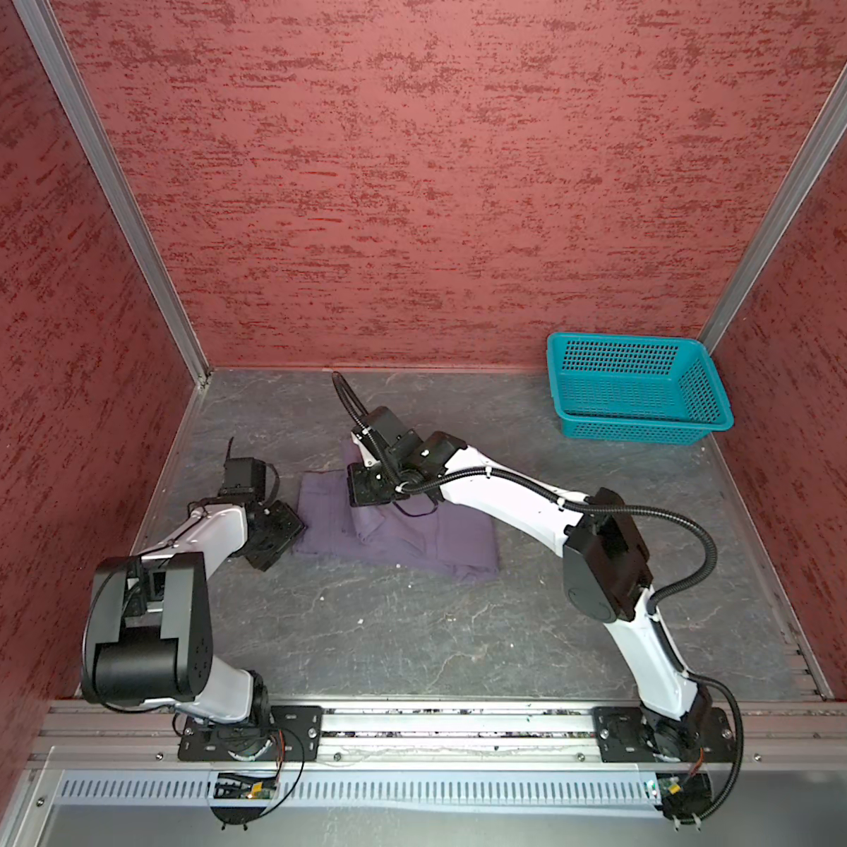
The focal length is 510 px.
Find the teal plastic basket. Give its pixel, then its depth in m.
(604, 387), 1.209 m
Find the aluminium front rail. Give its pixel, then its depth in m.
(147, 735), 0.767 m
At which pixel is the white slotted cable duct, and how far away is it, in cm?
(69, 793), 71.0 cm
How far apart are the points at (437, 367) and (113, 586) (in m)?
0.916
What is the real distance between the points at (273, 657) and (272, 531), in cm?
20.9
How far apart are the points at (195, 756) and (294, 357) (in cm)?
82.0
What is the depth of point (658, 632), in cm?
60.2
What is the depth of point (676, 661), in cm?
62.8
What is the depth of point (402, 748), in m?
0.746
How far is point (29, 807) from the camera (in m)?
0.698
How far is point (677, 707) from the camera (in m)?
0.631
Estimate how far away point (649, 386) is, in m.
1.210
